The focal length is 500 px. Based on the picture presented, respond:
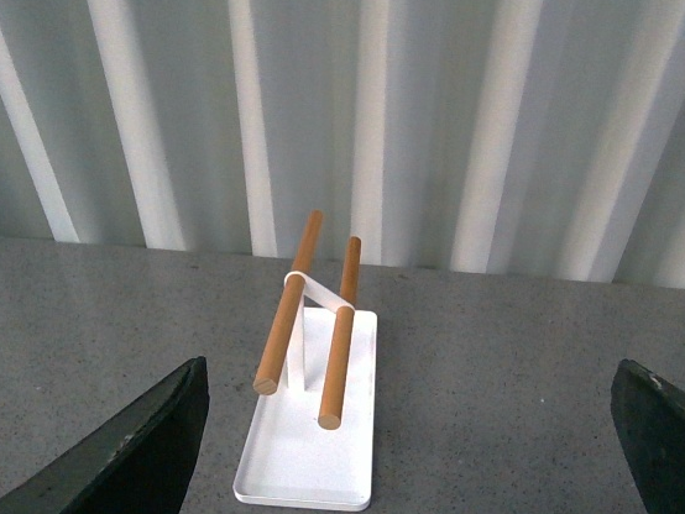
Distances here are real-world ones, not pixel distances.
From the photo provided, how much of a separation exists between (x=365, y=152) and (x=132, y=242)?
39.8cm

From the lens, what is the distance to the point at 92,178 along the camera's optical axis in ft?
2.308

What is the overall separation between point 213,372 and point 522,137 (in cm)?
43.8

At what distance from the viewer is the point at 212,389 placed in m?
0.473

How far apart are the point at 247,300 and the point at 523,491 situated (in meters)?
0.371

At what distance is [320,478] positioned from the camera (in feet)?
1.262

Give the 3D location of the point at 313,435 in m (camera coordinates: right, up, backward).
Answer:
(-0.025, -0.155, -0.422)

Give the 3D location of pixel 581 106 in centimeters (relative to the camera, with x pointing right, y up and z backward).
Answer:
(28.3, 17.8, -57.7)

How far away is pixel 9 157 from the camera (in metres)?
0.698

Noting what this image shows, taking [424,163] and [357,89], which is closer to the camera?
[357,89]

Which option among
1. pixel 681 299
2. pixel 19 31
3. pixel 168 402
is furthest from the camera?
pixel 681 299

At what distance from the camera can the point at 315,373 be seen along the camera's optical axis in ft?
1.591

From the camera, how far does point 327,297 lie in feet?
1.300

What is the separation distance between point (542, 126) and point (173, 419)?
0.596 m

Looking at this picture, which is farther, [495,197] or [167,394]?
[495,197]

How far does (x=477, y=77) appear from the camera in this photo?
567 millimetres

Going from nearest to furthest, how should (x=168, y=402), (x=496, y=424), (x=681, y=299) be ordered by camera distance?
(x=168, y=402) → (x=496, y=424) → (x=681, y=299)

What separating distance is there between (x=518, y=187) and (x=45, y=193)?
63.3 centimetres

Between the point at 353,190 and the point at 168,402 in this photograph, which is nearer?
the point at 168,402

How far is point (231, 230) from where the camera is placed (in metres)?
0.742

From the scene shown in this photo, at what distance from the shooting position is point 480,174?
613 millimetres

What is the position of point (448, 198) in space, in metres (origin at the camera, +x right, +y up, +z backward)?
(0.141, 0.078, -0.657)

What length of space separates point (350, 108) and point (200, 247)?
305 millimetres
